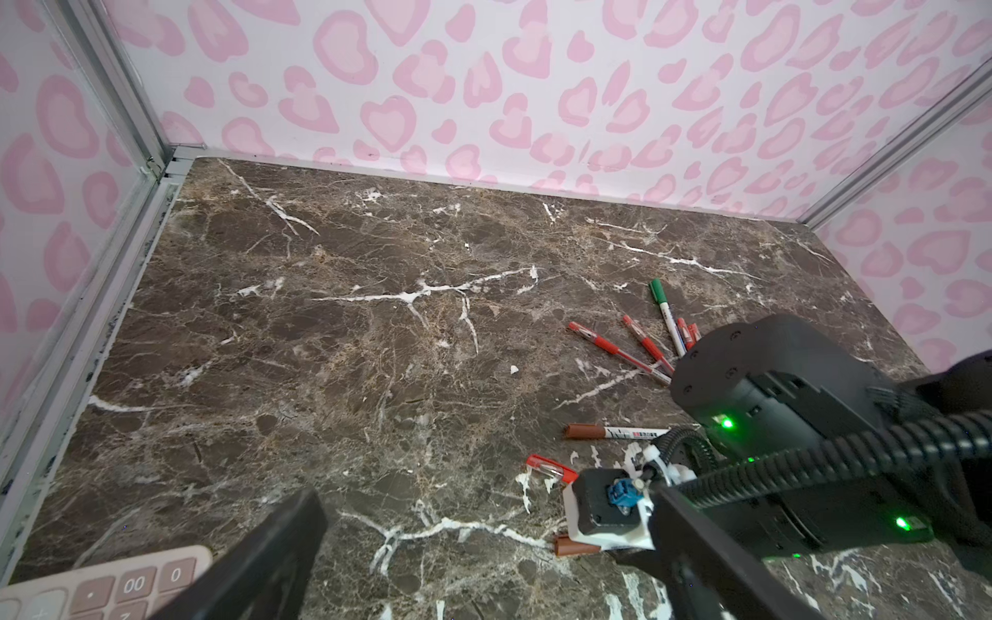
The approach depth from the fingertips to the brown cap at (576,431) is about 8.0 in.
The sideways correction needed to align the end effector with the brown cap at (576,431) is 3.9 in right.
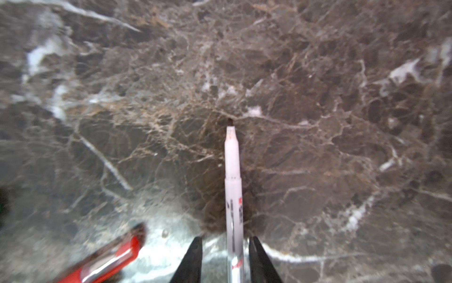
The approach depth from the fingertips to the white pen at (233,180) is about 0.5 in.
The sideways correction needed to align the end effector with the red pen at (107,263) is 2.8 in left.
